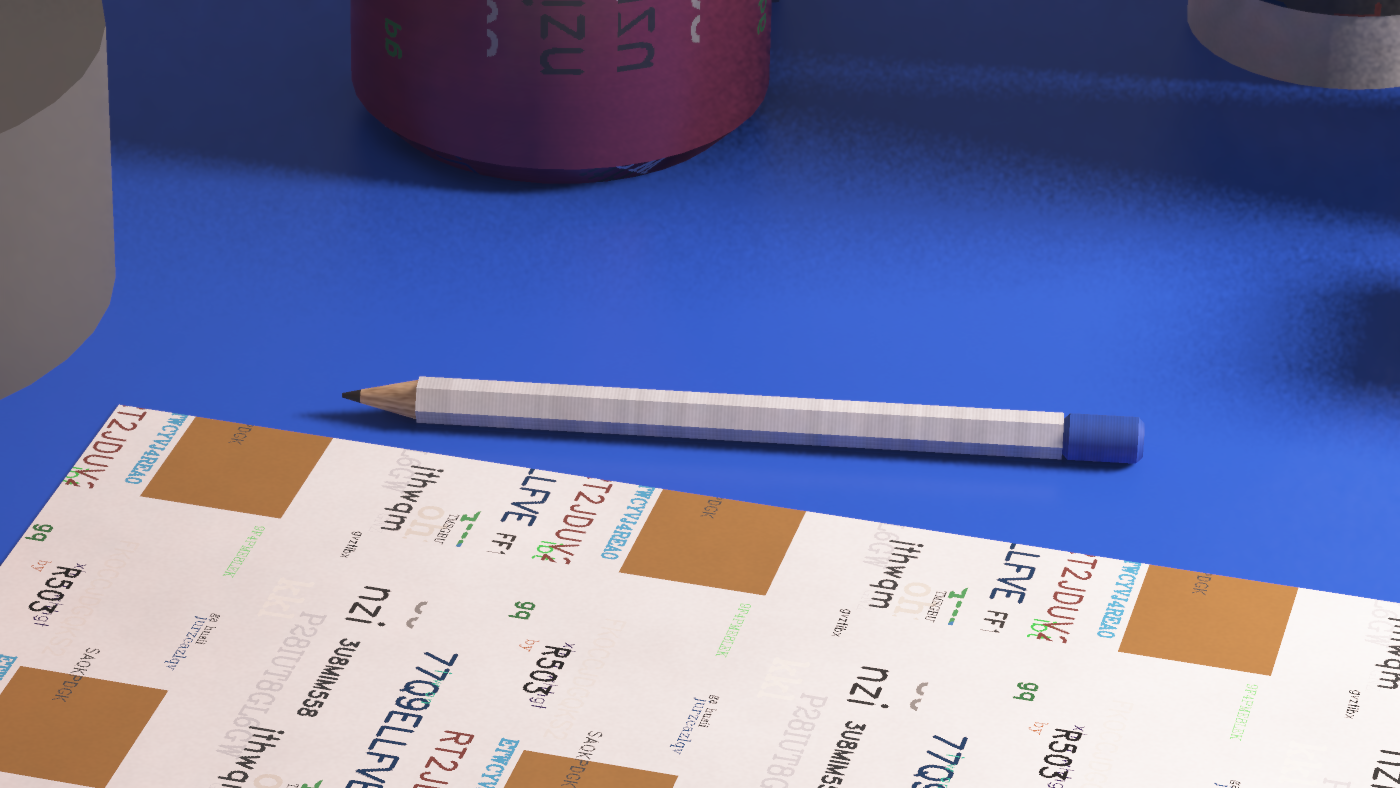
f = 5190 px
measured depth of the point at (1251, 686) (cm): 78.6
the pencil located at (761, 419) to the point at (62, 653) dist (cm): 12.5
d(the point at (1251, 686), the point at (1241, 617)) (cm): 2.0
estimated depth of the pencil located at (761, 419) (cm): 84.3
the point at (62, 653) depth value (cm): 78.7
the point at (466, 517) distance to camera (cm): 82.4
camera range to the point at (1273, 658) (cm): 79.3
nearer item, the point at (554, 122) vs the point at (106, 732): point at (106, 732)
